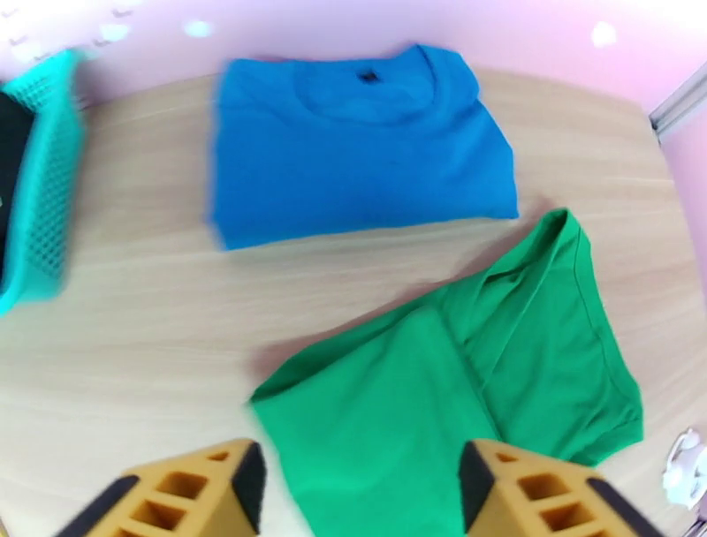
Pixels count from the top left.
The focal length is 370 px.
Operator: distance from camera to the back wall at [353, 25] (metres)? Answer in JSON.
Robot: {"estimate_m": 0.300}
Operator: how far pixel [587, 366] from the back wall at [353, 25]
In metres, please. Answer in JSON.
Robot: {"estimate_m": 0.401}
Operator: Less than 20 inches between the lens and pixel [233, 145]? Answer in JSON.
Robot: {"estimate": true}
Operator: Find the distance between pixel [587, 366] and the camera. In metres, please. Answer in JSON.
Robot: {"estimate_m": 0.296}
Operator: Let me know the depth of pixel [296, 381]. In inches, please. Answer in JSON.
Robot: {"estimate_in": 10.2}
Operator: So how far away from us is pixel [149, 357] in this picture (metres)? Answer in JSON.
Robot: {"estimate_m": 0.263}
